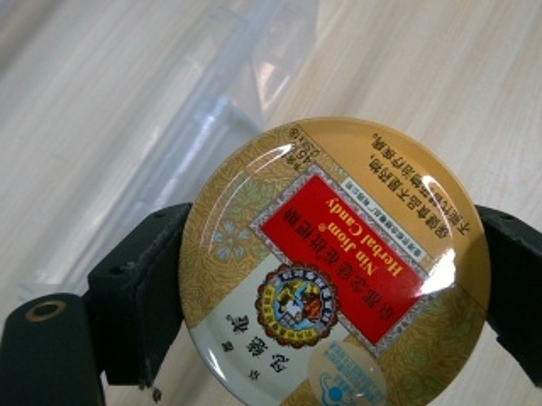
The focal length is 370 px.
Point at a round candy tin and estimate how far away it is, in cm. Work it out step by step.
Pixel: (336, 256)
Edge pixels: (180, 262), (486, 262)
Span in pixels = 486 - 180 = 306 px
Actual span ≈ 6.7 cm
Depth = focal length * actual span / span in pixels = 370 * 6.7 / 306 = 8.1 cm
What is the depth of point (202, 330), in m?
0.078
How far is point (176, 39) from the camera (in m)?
0.251
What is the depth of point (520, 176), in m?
0.232
